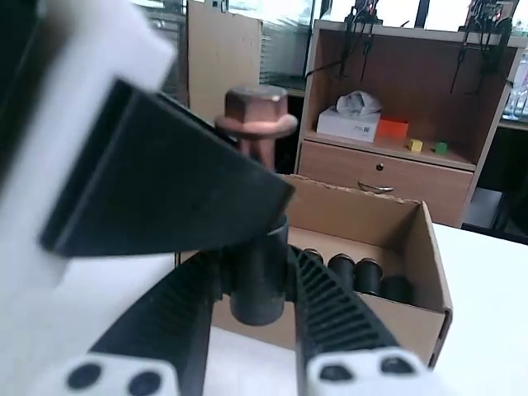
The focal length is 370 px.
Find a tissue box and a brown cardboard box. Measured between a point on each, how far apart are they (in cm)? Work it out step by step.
Tissue box: pixel (360, 128), depth ≈ 104.6 cm
Brown cardboard box: pixel (334, 219), depth ≈ 32.7 cm
Gap across the image ≈ 29.7 cm
Depth gap = 104.6 - 32.7 = 71.9 cm
Total distance = sqrt(gap across the image^2 + depth gap^2) = sqrt(29.7^2 + 71.9^2) = 77.8 cm
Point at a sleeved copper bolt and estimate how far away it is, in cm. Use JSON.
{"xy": [256, 117], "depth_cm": 9.3}
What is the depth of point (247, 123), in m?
0.093
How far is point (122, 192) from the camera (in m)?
0.064
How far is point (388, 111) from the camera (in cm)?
117.3
